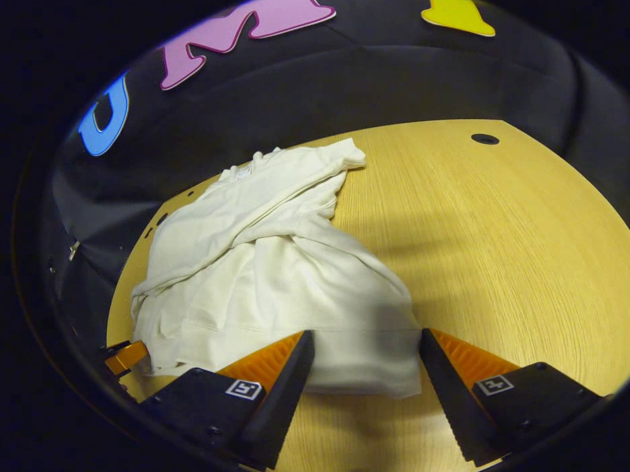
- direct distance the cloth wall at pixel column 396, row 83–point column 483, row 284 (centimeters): 46.1
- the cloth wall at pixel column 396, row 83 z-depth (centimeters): 32.7
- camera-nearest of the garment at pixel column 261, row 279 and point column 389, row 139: garment at pixel column 261, row 279
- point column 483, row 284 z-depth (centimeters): 13.6
